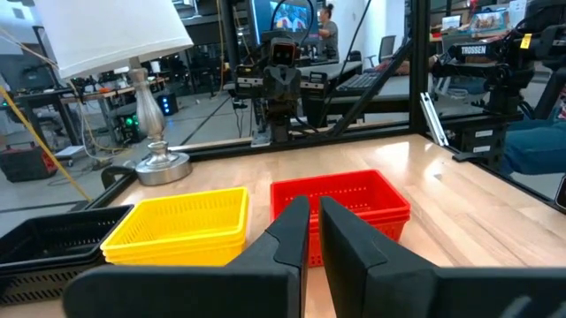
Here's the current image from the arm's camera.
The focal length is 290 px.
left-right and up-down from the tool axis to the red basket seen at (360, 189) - right by 3.7 in, down by 4.7 in
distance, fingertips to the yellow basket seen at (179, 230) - 13.7 in
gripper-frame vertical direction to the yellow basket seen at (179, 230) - down
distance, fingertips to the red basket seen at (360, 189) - 12.2 in
